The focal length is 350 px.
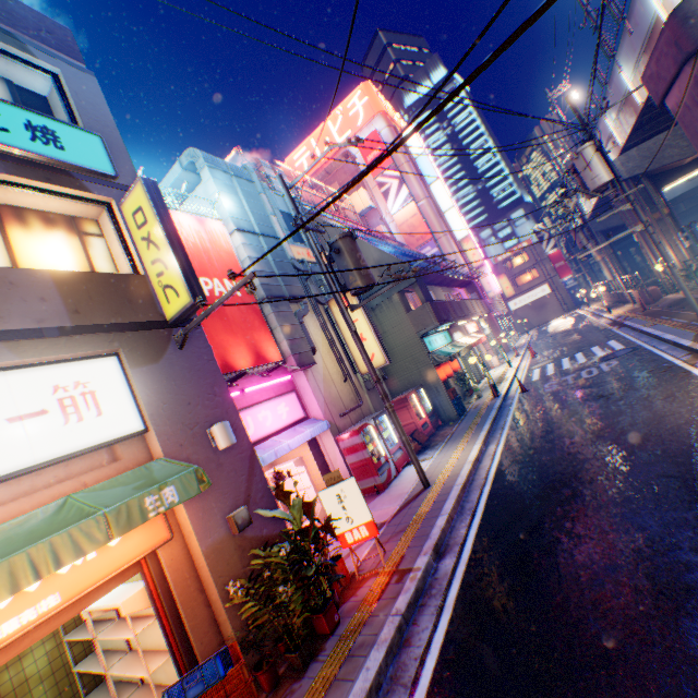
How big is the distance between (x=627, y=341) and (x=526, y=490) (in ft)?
43.5

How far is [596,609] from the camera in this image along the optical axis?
158 inches

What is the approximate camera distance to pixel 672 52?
1090 cm

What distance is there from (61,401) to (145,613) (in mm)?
3393

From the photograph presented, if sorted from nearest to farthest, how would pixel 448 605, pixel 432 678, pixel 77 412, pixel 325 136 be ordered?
pixel 432 678
pixel 77 412
pixel 448 605
pixel 325 136

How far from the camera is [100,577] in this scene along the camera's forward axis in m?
4.34

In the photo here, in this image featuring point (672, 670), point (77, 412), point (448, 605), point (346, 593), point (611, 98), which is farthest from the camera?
point (611, 98)

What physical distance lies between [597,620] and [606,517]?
6.58 feet

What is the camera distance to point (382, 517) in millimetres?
8875

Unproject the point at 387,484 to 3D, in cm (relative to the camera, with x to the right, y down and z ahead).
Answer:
(125, 438, 1127)

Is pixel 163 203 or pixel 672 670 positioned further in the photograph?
pixel 163 203

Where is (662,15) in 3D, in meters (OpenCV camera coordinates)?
(10.54, -11.20, 11.73)

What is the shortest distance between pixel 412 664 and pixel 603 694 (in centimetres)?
212

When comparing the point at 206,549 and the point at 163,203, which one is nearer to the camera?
the point at 206,549

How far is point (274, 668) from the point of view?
490cm

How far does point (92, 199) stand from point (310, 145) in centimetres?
4200

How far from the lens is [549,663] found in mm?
3658

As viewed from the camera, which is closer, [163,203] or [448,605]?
[448,605]

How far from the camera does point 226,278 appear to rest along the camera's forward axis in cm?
1035

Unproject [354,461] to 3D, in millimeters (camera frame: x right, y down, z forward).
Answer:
(193, 3624, 11203)

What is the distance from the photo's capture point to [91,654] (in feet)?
20.1

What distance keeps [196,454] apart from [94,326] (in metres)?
2.52

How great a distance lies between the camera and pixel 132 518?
404 cm
